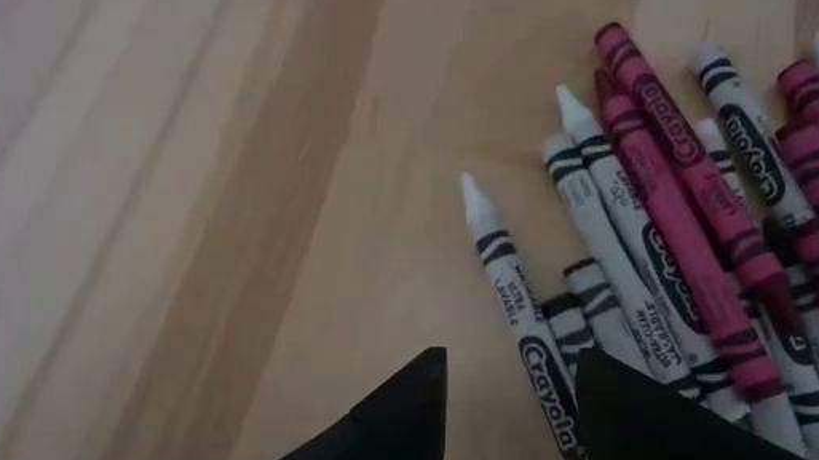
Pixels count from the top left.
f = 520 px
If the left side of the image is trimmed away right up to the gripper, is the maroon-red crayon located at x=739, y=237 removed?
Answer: no
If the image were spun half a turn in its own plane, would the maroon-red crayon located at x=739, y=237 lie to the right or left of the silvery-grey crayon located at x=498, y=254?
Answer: left
